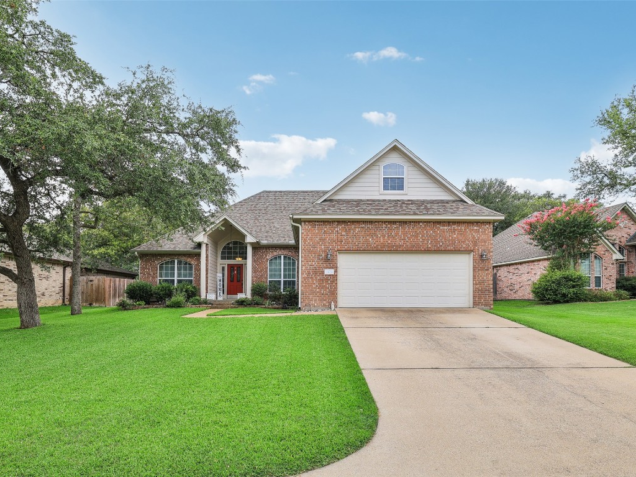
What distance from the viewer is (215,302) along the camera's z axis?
17.2m

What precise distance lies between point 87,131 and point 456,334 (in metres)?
9.08

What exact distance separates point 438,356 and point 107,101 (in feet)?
33.0

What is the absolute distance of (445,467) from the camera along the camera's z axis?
3.22 m

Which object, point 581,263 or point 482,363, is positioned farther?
point 581,263

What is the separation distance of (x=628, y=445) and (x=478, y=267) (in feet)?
31.8

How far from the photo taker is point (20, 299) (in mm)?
10905

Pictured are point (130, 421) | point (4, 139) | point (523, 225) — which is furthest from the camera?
point (523, 225)

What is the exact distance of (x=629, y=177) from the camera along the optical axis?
2122cm

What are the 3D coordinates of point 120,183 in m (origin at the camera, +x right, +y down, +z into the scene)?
(-5.14, -1.43, 10.10)

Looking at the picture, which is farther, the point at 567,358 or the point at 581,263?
the point at 581,263

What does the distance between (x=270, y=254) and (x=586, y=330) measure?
12643 millimetres

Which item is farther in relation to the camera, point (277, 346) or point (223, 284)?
point (223, 284)

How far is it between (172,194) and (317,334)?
4.99m

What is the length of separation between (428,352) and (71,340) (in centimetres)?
783

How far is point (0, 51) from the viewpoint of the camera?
7.85m

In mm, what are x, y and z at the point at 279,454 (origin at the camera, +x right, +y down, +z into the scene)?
(-330, 1833, 3309)

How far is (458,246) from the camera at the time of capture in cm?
1296

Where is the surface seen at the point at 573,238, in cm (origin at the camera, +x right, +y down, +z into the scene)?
(1164, -1, 1806)

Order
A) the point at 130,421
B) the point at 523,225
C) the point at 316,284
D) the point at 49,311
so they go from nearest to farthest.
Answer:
the point at 130,421 → the point at 316,284 → the point at 49,311 → the point at 523,225

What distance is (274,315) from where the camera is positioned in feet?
38.8

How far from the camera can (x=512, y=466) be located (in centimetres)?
325

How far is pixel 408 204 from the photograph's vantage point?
13.7 m
